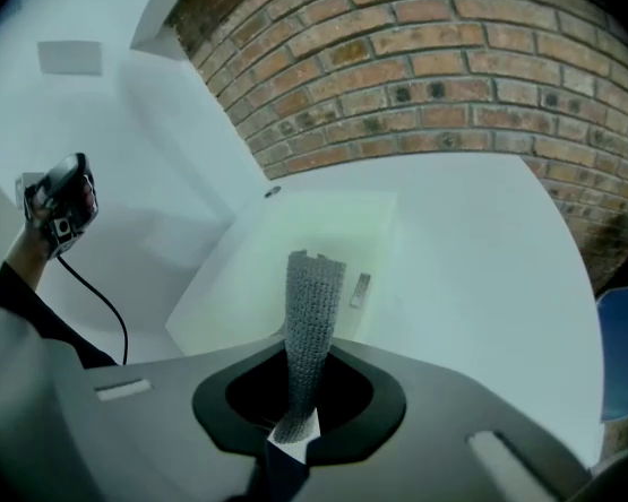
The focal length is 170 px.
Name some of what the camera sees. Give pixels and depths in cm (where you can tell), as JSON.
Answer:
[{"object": "panel", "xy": [273, 252]}, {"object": "knitted cloth", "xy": [312, 309], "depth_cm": 7.2}]

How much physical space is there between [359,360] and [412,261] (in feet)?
0.653

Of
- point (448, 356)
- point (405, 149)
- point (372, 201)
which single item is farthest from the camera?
point (405, 149)

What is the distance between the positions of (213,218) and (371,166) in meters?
0.495

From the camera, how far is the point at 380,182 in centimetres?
36.0

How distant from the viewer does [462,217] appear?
8.96 inches

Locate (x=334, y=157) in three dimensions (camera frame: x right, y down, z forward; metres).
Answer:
(0.062, -0.281, 0.476)

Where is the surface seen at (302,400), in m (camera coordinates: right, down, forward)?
(-0.006, 0.088, 0.080)

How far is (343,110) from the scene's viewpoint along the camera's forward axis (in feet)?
1.163

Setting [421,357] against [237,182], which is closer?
[421,357]

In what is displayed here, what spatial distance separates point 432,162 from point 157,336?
0.873m

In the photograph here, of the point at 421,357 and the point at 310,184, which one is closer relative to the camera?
the point at 421,357

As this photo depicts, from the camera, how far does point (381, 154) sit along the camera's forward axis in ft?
1.359

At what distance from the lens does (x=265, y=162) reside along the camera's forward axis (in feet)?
1.883

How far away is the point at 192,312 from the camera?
1.074 feet

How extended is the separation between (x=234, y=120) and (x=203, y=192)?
0.273 m

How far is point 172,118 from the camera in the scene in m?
0.328

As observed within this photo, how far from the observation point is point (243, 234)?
44.8 cm
